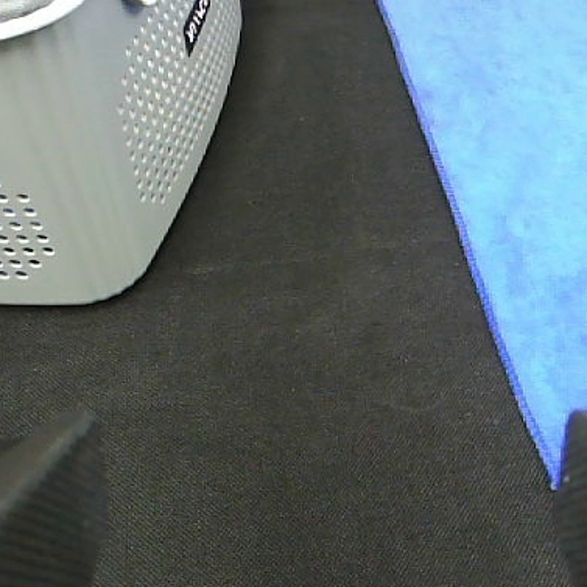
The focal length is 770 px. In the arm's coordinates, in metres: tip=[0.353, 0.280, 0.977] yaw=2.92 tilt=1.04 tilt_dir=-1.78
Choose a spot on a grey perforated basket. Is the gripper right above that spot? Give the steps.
Grey perforated basket: at (70, 142)
Where the gripper would land: below the image
Gap right in the image ≈ -0.119 m
Gap up in the image ≈ 0.217 m
Image right, in the arm's axes = (cos(yaw), sin(yaw)) = (cos(2.92), sin(2.92)) = (-0.976, 0.220)
Image up, in the arm's axes = (-sin(yaw), cos(yaw)) = (-0.220, -0.976)
Move = gap right × image right + gap up × image up = -0.119 × (-0.976, 0.220) + 0.217 × (-0.220, -0.976) = (0.068, -0.238) m
New position = tip + move = (0.353, 0.280) + (0.068, -0.238) = (0.421, 0.042) m
Distance to move = √(0.068² + (-0.238)²) = 0.248 m
Lined up (within 0.02 m)? 0.248 ≥ 0.02, so no
